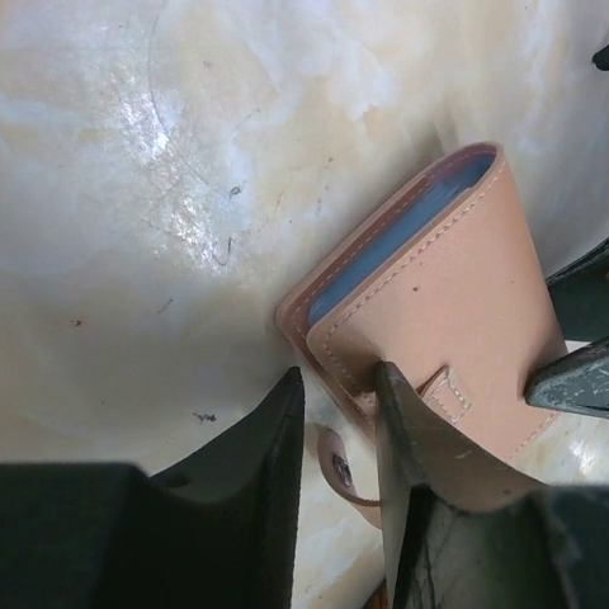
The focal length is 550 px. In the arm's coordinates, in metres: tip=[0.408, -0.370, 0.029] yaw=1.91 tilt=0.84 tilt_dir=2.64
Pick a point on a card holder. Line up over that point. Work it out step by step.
Card holder: at (424, 298)
Where the gripper would land: (341, 375)
Offset right in the image ≈ 0.019 m
Offset up in the image ≈ 0.021 m
Image right, in the arm's axes = (cos(yaw), sin(yaw)) = (cos(1.91), sin(1.91)) = (-0.333, 0.943)
Image up, in the arm's axes = (-sin(yaw), cos(yaw)) = (-0.943, -0.333)
Move = offset right · image right + offset up · image up = 0.019 · (-0.333, 0.943) + 0.021 · (-0.943, -0.333) = (-0.026, 0.011) m
Goal = tip + move = (0.408, -0.370) + (-0.026, 0.011) = (0.382, -0.359) m
Distance to move = √((-0.026)² + 0.011²) = 0.028 m
Lined up to begin with (within 0.02 m)? 0.028 ≥ 0.02, so no
